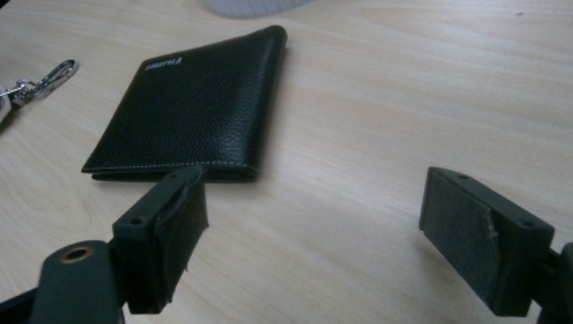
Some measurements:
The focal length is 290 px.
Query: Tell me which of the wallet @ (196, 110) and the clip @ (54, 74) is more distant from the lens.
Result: The more distant is the clip.
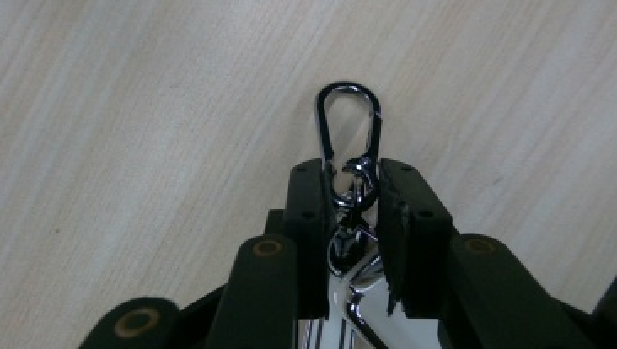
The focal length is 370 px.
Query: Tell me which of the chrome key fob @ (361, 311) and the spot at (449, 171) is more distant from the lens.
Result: The more distant is the spot at (449, 171).
